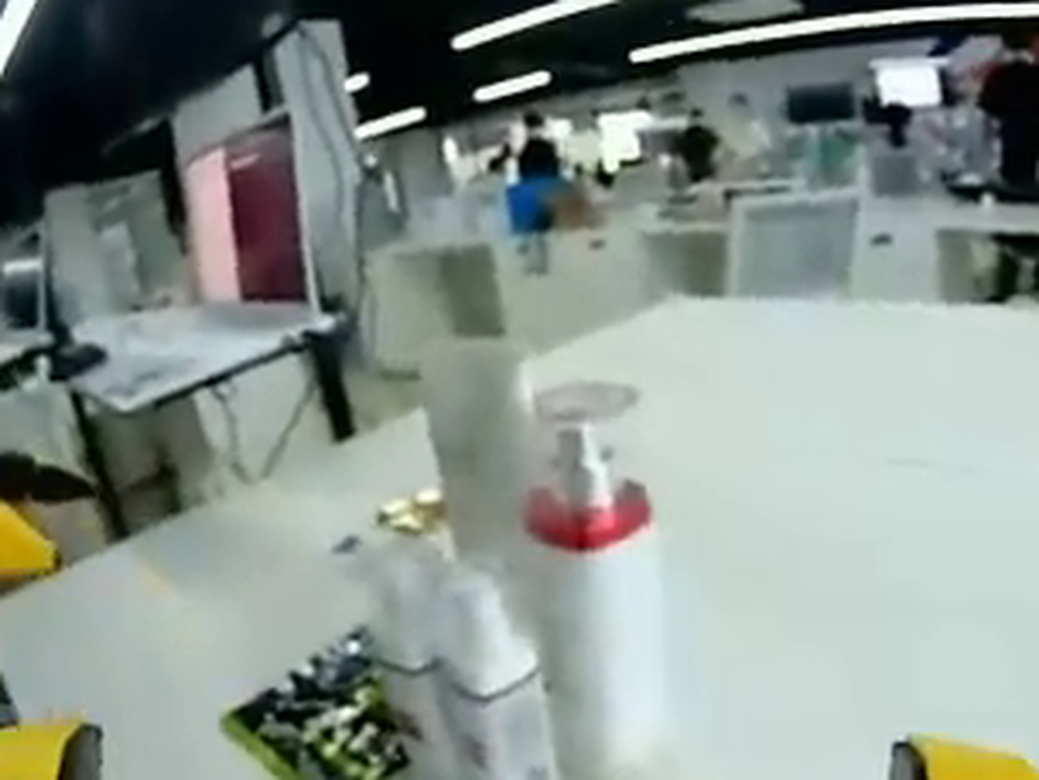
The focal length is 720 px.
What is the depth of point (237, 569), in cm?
52.5
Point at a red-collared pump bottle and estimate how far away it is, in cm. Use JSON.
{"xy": [589, 514], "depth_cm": 23.8}
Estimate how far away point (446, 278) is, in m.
3.824
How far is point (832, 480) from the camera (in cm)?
48.4
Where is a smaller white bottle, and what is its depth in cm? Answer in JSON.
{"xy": [490, 668], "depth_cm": 22.5}
